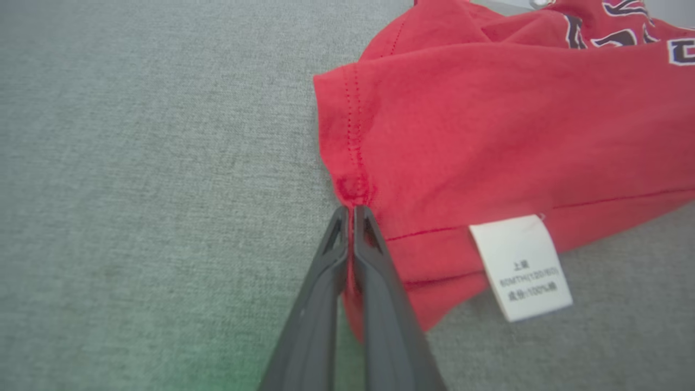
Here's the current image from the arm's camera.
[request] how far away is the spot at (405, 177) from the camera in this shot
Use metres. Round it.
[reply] around 0.11 metres
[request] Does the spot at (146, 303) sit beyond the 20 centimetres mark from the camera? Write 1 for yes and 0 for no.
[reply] 0
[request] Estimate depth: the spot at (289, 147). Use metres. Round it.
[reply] around 0.12 metres
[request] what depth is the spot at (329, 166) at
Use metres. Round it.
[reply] around 0.12 metres
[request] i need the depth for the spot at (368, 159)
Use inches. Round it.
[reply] around 5 inches
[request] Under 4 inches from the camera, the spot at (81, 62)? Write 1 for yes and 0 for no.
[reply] 0
